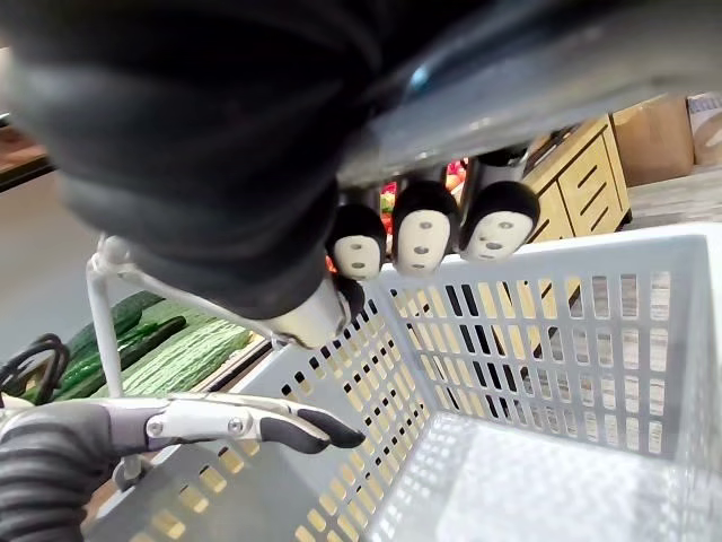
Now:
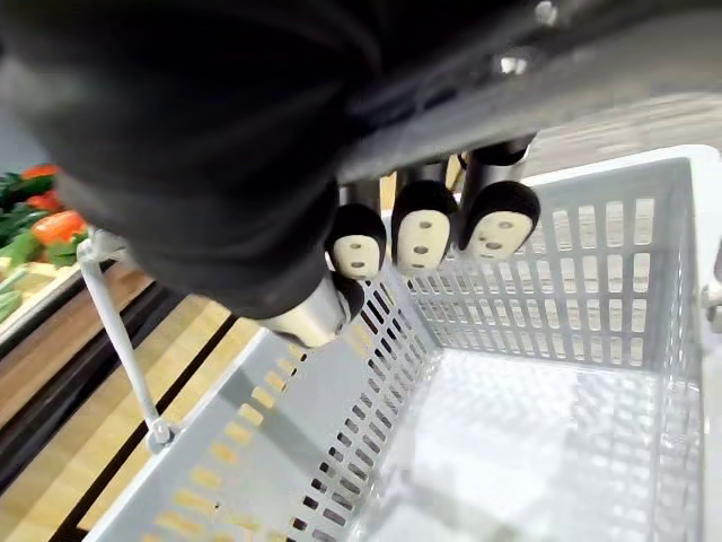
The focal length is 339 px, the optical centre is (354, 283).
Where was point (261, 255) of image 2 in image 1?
on the gripper
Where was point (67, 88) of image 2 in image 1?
on the gripper
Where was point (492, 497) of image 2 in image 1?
out of view
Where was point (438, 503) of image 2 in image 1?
out of view
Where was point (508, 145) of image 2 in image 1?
on the gripper
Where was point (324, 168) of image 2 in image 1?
on the gripper
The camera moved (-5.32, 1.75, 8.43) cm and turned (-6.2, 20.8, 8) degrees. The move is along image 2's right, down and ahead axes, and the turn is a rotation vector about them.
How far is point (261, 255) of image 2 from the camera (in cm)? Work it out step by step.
Same point in image 1: it moves with the camera, so can't triangulate
Estimated depth ≈ 6.3 cm
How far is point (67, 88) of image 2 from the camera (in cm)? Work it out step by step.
Same point in image 1: it moves with the camera, so can't triangulate
Estimated depth ≈ 4.0 cm
